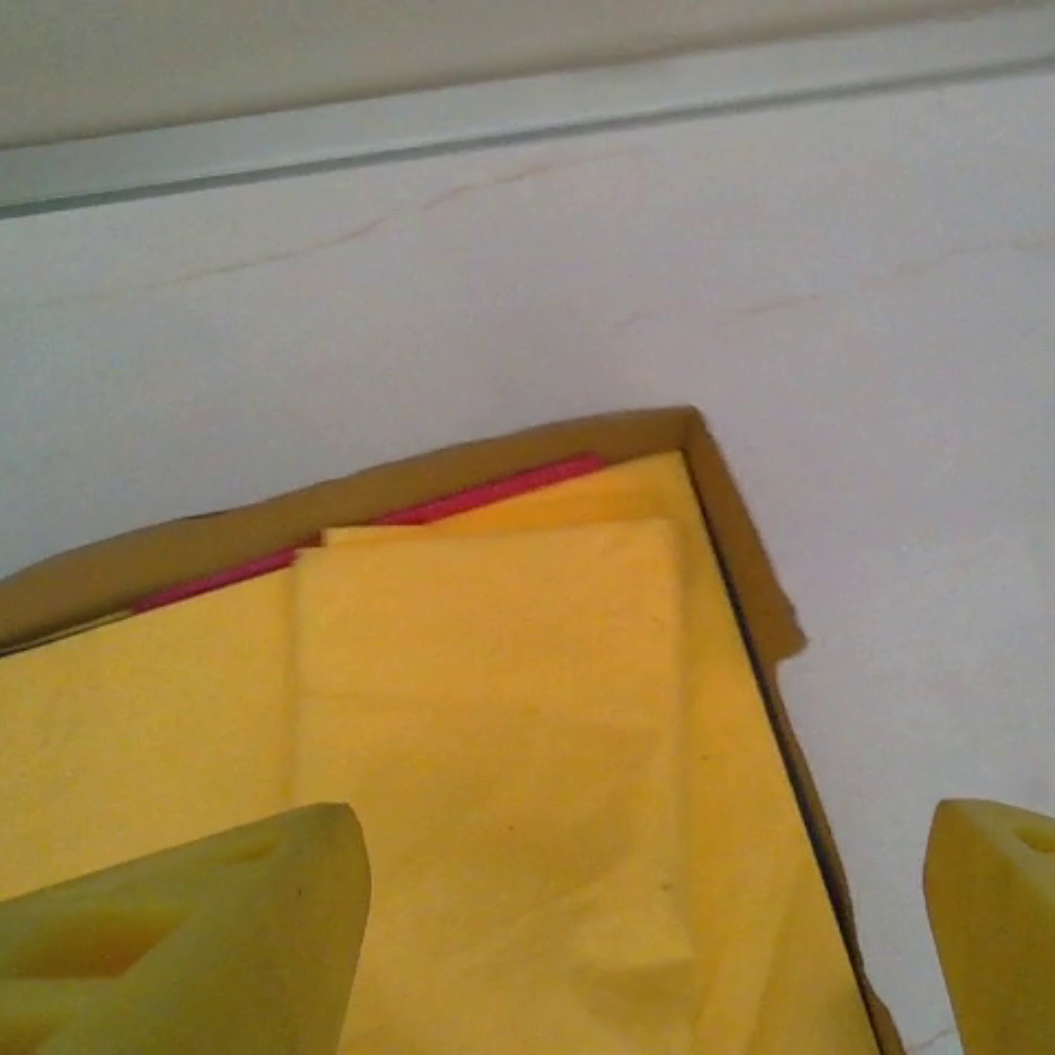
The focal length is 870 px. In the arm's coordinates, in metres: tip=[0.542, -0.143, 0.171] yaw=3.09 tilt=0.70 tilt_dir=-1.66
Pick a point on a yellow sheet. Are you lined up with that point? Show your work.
Yellow sheet: at (772, 987)
Where the gripper would land, going straight down: (629, 794)
Offset right in the image ≈ 0.033 m
Offset up in the image ≈ -0.044 m
Image right, in the arm's axes = (cos(yaw), sin(yaw)) = (cos(3.09), sin(3.09)) = (-0.999, 0.052)
Image up, in the arm's axes = (-sin(yaw), cos(yaw)) = (-0.052, -0.999)
Move = offset right × image right + offset up × image up = 0.033 × (-0.999, 0.052) + (-0.044) × (-0.052, -0.999) = (-0.031, 0.046) m
New position = tip + move = (0.542, -0.143) + (-0.031, 0.046) = (0.511, -0.097) m
Length of the move = √((-0.031)² + 0.046²) = 0.055 m
Lined up (within 0.02 m)? 0.055 ≥ 0.02, so no
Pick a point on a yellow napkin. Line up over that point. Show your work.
Yellow napkin: at (489, 682)
Where the gripper would land, going straight down: (629, 794)
Offset right in the image ≈ -0.036 m
Offset up in the image ≈ 0.028 m
Image right, in the arm's axes = (cos(yaw), sin(yaw)) = (cos(3.09), sin(3.09)) = (-0.999, 0.052)
Image up, in the arm's axes = (-sin(yaw), cos(yaw)) = (-0.052, -0.999)
Move = offset right × image right + offset up × image up = -0.036 × (-0.999, 0.052) + 0.028 × (-0.052, -0.999) = (0.035, -0.030) m
New position = tip + move = (0.542, -0.143) + (0.035, -0.030) = (0.577, -0.173) m
Length of the move = √(0.035² + (-0.030)²) = 0.046 m
Already lined up (within 0.02 m)? 0.046 ≥ 0.02, so no
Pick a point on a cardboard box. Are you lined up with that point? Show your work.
Cardboard box: at (84, 583)
Where the gripper would land, going straight down: (629, 794)
Offset right in the image ≈ -0.130 m
Offset up in the image ≈ 0.050 m
Image right, in the arm's axes = (cos(yaw), sin(yaw)) = (cos(3.09), sin(3.09)) = (-0.999, 0.052)
Image up, in the arm's axes = (-sin(yaw), cos(yaw)) = (-0.052, -0.999)
Move = offset right × image right + offset up × image up = -0.130 × (-0.999, 0.052) + 0.050 × (-0.052, -0.999) = (0.127, -0.057) m
New position = tip + move = (0.542, -0.143) + (0.127, -0.057) = (0.669, -0.200) m
Length of the move = √(0.127² + (-0.057)²) = 0.139 m
Lined up (within 0.02 m)? 0.139 ≥ 0.02, so no
